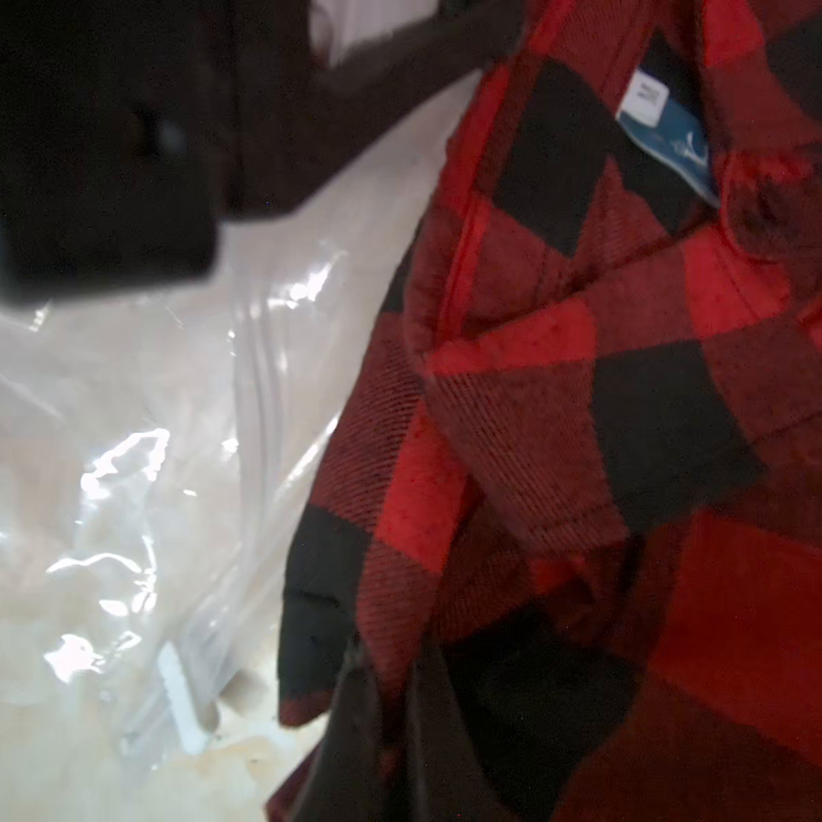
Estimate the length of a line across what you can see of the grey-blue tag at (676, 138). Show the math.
Actual span ≈ 1.4 cm
Edges: (656, 159), (696, 118)
Span in the image = sqrt((696 - 656)^2 + (159 - 118)^2) = 57 px
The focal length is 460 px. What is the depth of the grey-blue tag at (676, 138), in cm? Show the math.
Distance from the camera = focal length * actual span / span in the image = 460 * 1.4 / 57 = 11.3 cm
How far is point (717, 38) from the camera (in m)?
0.11
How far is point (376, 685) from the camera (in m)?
0.08
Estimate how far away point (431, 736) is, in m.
0.07
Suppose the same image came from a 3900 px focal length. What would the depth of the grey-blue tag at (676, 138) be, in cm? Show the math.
Distance from the camera = focal length * actual span / span in the image = 3900 * 1.4 / 57 = 95.8 cm
